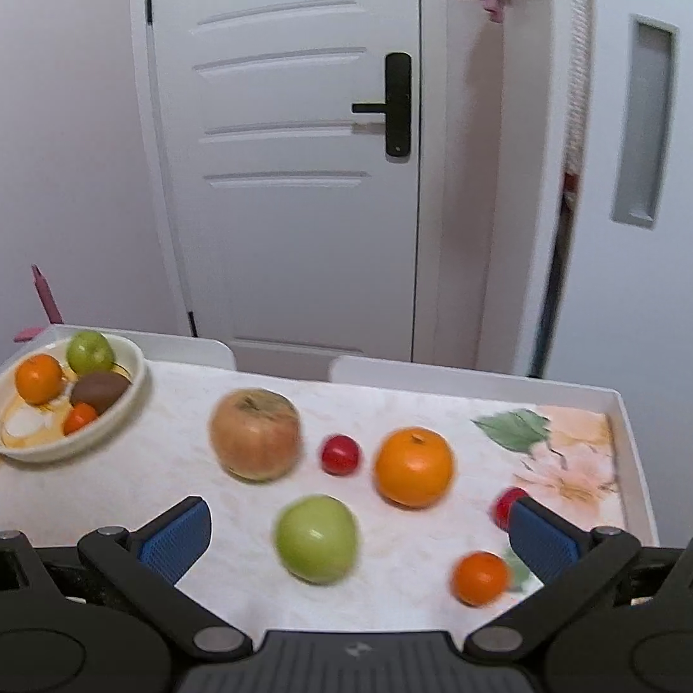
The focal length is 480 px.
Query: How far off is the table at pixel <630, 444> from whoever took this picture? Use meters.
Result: 0.337 m
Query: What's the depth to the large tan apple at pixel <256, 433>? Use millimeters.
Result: 334 mm
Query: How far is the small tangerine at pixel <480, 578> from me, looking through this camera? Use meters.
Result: 0.266 m
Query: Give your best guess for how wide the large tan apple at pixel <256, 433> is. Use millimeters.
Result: 70 mm
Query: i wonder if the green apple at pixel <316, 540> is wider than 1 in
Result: Yes
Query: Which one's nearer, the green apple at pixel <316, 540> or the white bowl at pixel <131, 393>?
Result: The green apple
